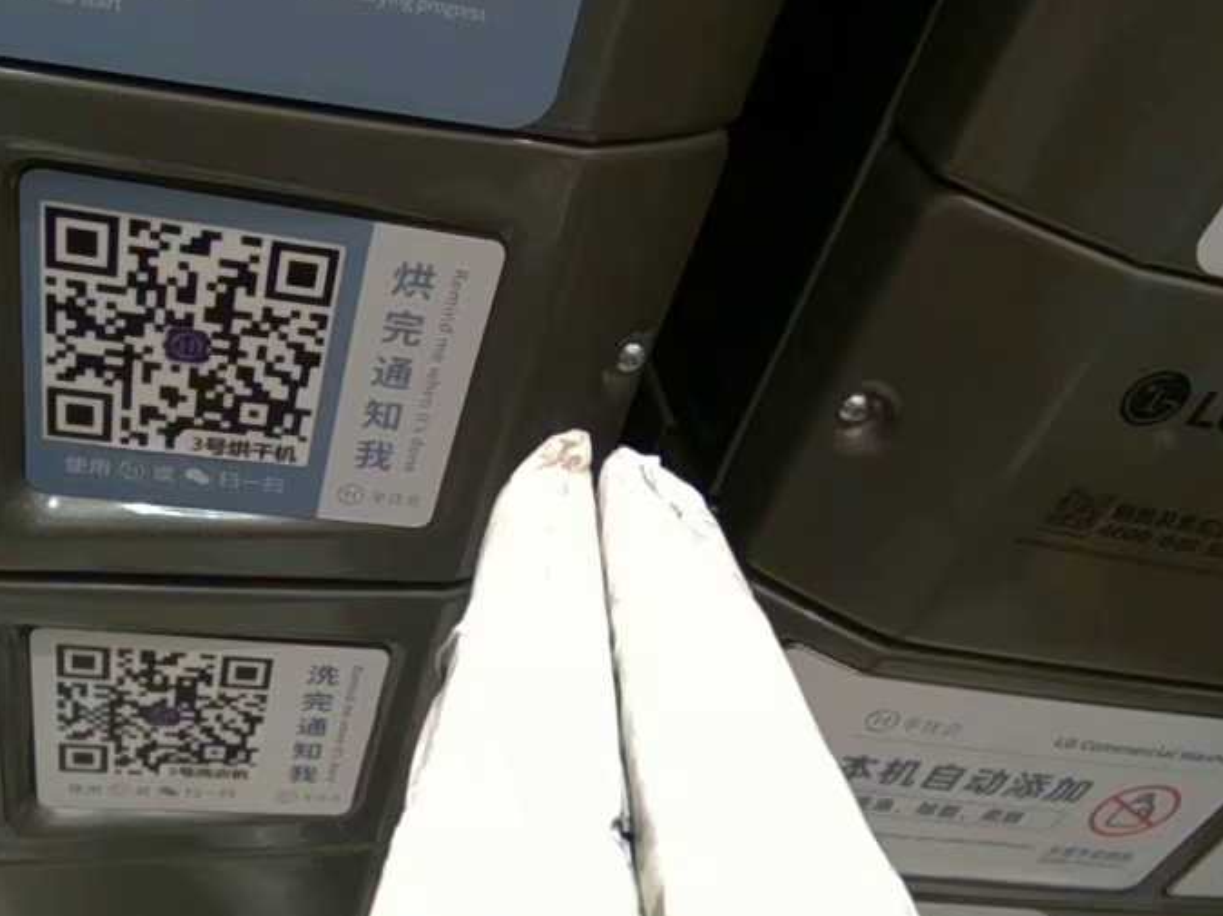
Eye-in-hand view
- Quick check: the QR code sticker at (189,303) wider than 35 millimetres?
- yes
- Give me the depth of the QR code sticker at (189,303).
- Looks like 256 millimetres.
